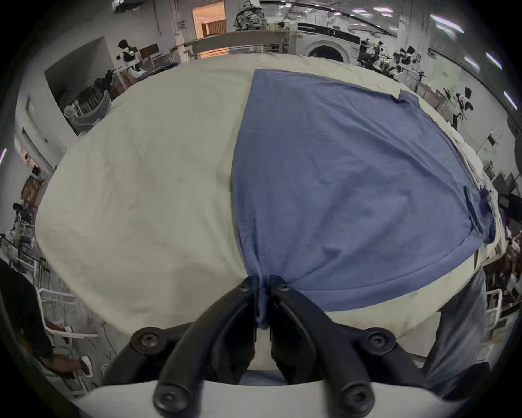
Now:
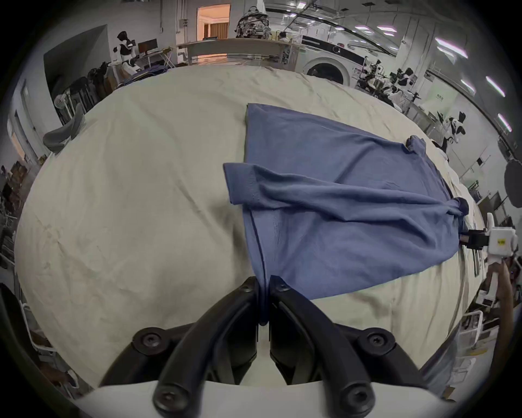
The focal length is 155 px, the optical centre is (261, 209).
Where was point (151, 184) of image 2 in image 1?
[185, 114]
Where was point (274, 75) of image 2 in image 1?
[274, 57]
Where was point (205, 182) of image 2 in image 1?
[226, 107]
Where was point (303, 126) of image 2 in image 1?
[297, 80]
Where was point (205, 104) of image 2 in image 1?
[220, 75]
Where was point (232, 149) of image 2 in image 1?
[244, 92]
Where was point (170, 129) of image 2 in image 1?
[196, 90]
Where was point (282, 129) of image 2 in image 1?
[280, 82]
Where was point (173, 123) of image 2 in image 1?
[197, 87]
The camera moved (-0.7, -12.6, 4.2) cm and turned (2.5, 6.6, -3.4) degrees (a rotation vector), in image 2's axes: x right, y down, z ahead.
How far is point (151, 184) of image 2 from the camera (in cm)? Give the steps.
In image 1: (185, 114)
Lens distortion: too large to triangulate
Depth ~ 15.4 cm
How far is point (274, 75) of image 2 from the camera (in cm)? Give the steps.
In image 1: (274, 57)
Lens distortion: too large to triangulate
Depth ~ 44.8 cm
